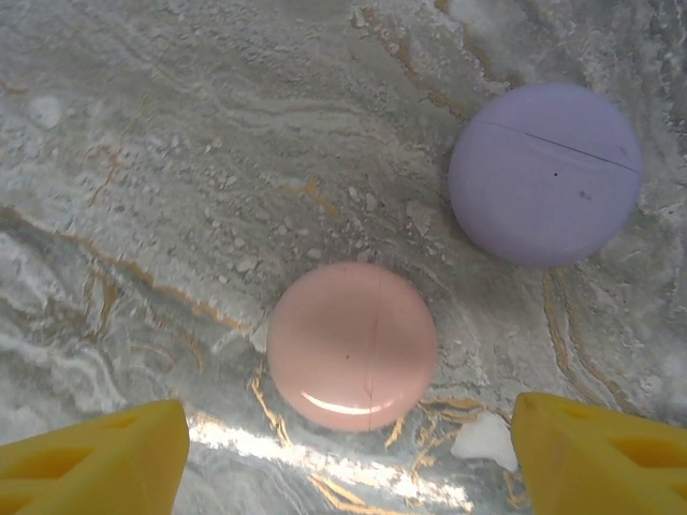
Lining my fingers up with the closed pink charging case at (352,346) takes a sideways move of 0.1 centimeters right.
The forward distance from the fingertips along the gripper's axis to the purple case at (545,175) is 3.7 centimeters.
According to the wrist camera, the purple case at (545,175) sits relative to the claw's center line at 4.5 centimeters up.
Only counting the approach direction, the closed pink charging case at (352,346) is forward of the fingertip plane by 2.5 centimeters.
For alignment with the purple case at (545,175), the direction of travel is right.
